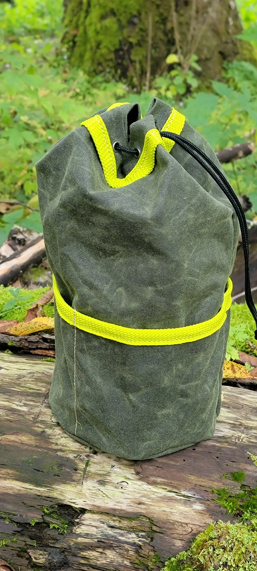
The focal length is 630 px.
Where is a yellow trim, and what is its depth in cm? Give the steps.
Pixel: (143, 333)
Opposite edges: (59, 314), (220, 326)
Size in the image = √((220 − 59)² + (326 − 314)²) = 161 px
Physical size ≈ 14.5 cm
Distance = focal length × physical size ÷ size in the image = 630 × 14.5 ÷ 161 = 56.7 cm
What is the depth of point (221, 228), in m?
0.57
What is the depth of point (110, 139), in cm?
58.3
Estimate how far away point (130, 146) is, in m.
0.59
